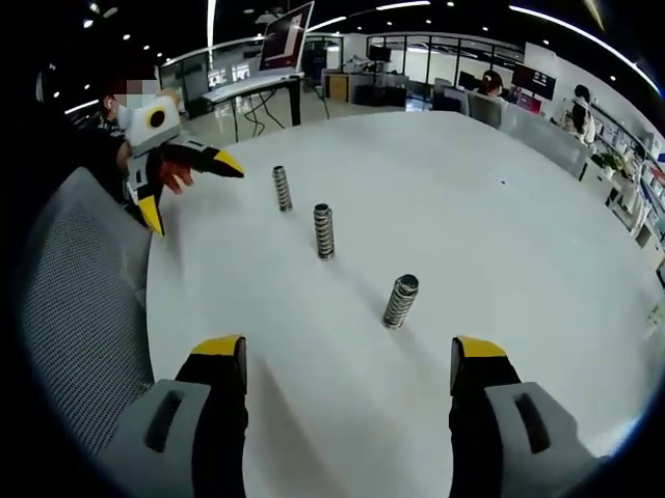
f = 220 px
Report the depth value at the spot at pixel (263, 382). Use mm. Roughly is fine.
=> 131
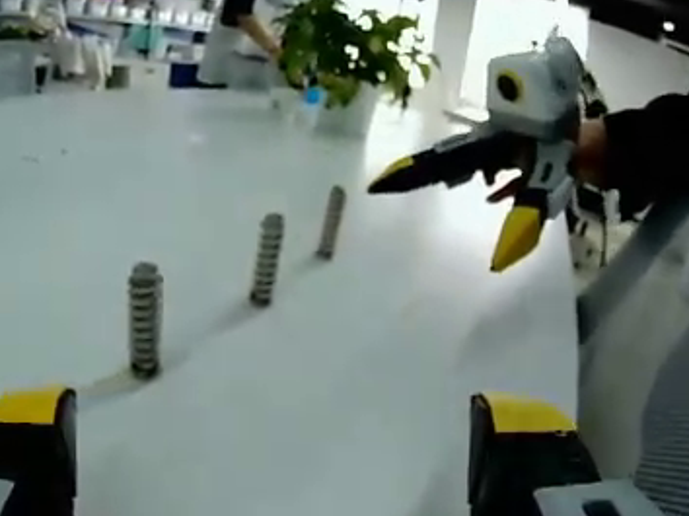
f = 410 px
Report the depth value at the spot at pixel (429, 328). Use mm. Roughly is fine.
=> 277
